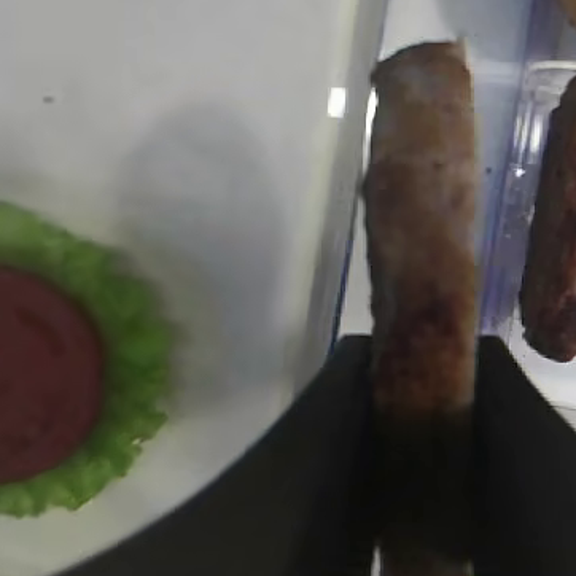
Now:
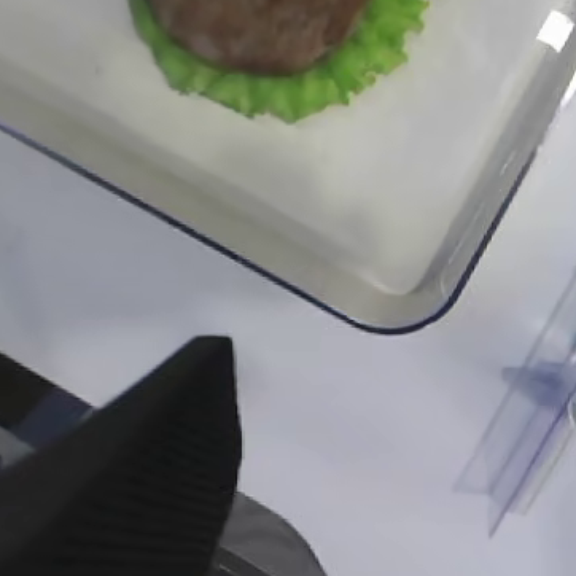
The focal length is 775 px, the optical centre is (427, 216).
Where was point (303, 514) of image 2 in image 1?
out of view
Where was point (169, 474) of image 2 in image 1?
on the gripper
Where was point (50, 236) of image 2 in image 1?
out of view
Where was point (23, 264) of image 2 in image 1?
out of view
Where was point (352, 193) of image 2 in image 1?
hidden
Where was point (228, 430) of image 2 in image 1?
on the gripper
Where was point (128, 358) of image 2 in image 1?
out of view
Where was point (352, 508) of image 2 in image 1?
out of view
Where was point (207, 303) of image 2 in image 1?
out of view
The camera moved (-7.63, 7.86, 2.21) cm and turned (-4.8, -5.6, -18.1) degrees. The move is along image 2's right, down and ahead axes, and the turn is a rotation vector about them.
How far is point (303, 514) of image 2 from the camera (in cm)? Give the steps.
Match in image 1: out of view, so can't triangulate
Estimated depth ≈ 31.9 cm
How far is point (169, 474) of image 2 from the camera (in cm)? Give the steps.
Match in image 1: it moves with the camera, so can't triangulate
Estimated depth ≈ 9.2 cm
